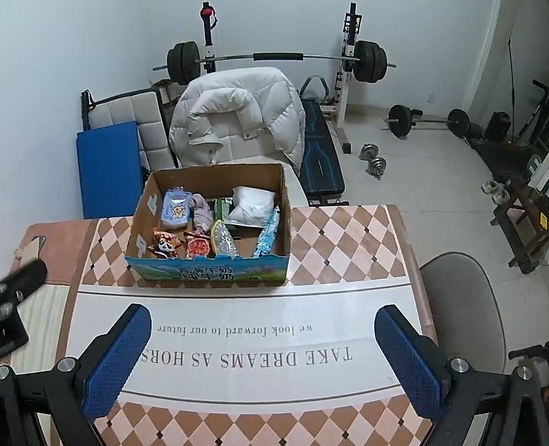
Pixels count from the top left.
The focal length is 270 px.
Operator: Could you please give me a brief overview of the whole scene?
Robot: A table with a diamond-patterned cover holds an open cardboard box of assorted packaged items, with black and blue gripper jaws reaching in from the near edge. Behind it, a white puffy jacket is draped over a chair. The rest of the room holds exercise gear, including a barbell on a rack, a weight bench and more weights on the floor.
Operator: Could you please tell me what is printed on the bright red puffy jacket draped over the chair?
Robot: The puffy jacket draped over the chair is actually white, and no print is plain to see on it.
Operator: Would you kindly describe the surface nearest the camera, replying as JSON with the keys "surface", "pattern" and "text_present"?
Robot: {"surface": "covered tabletop", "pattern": "brown and white diamonds with a plain white band across the middle", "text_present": true}
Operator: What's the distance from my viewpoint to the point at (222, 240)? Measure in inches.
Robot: 22.6
